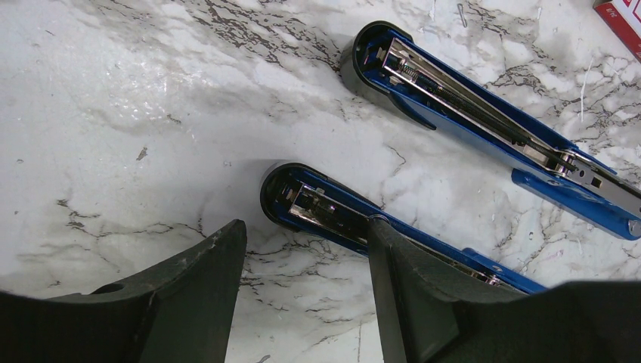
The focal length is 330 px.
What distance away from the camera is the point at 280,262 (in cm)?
16.7

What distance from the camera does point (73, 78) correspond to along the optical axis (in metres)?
0.124

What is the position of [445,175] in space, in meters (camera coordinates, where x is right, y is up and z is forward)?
(0.071, 0.005, 0.191)

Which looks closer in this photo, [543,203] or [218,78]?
[218,78]

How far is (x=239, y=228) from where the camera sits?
0.135 meters

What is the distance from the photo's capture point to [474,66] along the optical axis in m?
0.182

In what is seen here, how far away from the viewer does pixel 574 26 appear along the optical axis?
200mm

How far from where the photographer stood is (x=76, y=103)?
0.412 ft

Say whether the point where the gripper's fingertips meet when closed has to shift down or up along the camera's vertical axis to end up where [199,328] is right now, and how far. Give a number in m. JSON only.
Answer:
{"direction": "down", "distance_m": 0.020}

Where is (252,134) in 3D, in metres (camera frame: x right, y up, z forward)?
(-0.032, 0.023, 0.150)

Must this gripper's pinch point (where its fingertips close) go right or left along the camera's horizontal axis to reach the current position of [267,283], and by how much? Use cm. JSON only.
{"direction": "left", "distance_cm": 2.1}

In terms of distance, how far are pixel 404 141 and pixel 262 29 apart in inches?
3.53

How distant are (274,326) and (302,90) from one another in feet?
0.401

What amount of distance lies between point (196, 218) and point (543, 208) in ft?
0.730

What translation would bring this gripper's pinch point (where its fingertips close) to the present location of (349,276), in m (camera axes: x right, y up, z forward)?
(0.022, -0.032, 0.034)

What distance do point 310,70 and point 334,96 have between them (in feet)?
0.055

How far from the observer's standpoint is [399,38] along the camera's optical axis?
0.444 feet

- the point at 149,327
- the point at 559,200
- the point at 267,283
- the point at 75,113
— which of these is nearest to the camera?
the point at 149,327

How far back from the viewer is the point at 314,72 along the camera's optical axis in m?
0.154

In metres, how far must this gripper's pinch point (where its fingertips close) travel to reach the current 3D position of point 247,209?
0.031

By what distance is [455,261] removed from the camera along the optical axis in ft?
0.568

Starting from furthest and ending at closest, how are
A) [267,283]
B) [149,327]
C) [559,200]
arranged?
[559,200] → [267,283] → [149,327]

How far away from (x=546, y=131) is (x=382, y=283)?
0.134 metres

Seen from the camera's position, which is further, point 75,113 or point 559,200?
point 559,200

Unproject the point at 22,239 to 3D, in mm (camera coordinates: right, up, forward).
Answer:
(-120, -22, 129)

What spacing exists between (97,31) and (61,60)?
17mm
